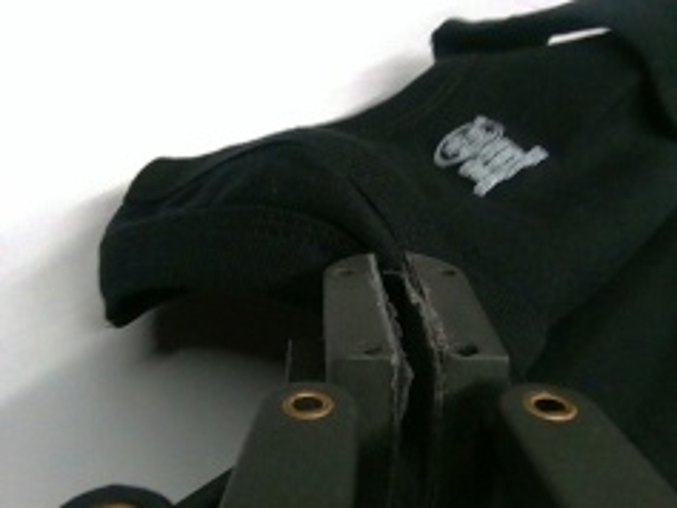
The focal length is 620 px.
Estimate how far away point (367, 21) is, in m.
0.291
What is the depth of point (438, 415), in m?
0.080
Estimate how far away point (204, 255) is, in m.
0.124
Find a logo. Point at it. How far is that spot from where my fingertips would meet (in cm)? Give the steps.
Where the fingertips would meet: at (390, 303), depth ≈ 11.2 cm
Logo: at (475, 146), depth ≈ 17.5 cm
Forward = object depth - fingertip depth = 17.5 - 11.2 = 6.3 cm
Right of the fingertips ≈ 3.0 cm
Down from the fingertips ≈ -4.1 cm
Straight-line distance = sqrt(forward^2 + right^2 + down^2) = sqrt(6.3^2 + 3.0^2 + (-4.1)^2) = 8.1 cm
